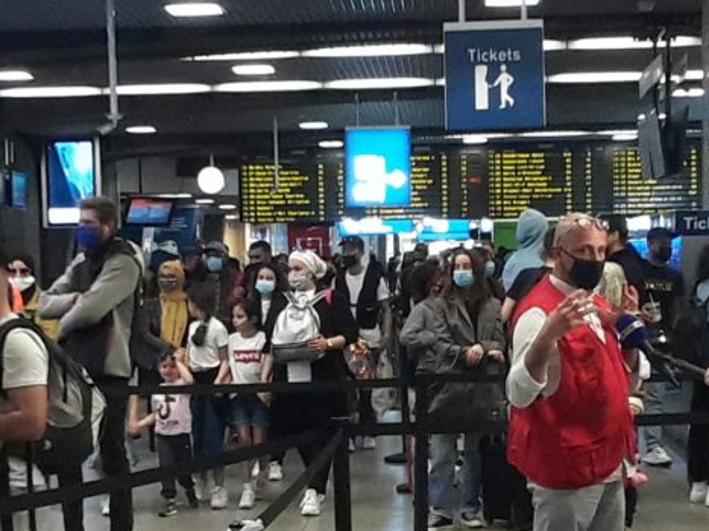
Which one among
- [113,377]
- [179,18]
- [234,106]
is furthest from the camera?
[234,106]

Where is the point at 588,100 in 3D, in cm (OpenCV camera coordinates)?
(362, -254, 2181)

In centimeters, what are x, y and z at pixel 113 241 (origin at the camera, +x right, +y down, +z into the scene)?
(-127, -12, 734)

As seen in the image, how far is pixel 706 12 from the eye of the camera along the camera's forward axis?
42.0ft

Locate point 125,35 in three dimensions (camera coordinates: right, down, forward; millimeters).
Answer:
(-2475, -2471, 15231)

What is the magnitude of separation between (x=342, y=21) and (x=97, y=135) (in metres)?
9.79

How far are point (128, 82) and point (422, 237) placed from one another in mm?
14510

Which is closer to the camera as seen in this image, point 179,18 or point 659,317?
point 659,317

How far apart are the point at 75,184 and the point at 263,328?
13217 mm

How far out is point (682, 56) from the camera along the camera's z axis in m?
17.2

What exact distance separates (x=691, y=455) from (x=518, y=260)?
2219mm

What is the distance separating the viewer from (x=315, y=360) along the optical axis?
1018 cm

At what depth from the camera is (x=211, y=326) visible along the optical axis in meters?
10.5

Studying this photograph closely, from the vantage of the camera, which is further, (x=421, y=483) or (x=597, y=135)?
(x=597, y=135)

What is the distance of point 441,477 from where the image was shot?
9.00m

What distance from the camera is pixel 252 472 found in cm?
1012

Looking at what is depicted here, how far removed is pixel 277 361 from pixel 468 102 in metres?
2.33

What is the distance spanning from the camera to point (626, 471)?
6.33 m

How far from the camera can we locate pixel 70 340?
7.39 metres

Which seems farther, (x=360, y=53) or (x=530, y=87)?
(x=360, y=53)

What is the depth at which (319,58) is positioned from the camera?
56.2 ft

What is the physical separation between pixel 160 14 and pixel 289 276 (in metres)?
4.68

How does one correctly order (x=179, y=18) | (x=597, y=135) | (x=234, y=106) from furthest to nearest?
(x=597, y=135) → (x=234, y=106) → (x=179, y=18)
